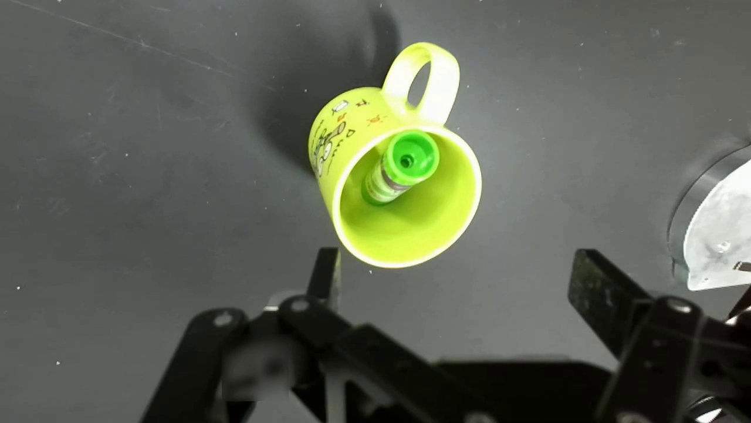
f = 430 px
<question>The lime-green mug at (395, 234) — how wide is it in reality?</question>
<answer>0.088 meters</answer>
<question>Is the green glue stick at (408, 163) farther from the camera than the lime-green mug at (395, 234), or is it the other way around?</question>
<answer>the lime-green mug</answer>
